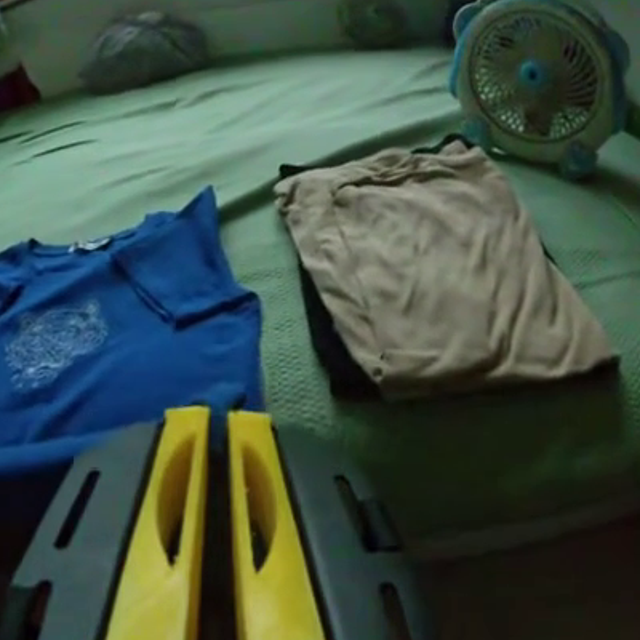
As seen in the photo, which lies farther from the camera: the spot at pixel column 69, row 186 or the spot at pixel column 0, row 250? Answer in a sentence.
=> I'd go with the spot at pixel column 69, row 186.
Tell me the distance between the spot at pixel column 181, row 242 and the spot at pixel column 69, row 186. Answer in millimeters. Tell me briefly.
=> Just about 460 mm.
Tell me which of the spot at pixel column 120, row 130 and the spot at pixel column 592, row 216 sits nearer to the lens. Tell me briefly.
=> Closer: the spot at pixel column 592, row 216
Which sits in front relative to the camera, the spot at pixel column 573, row 285 or the spot at pixel column 178, row 29? Tell me briefly.
=> Should be the spot at pixel column 573, row 285.
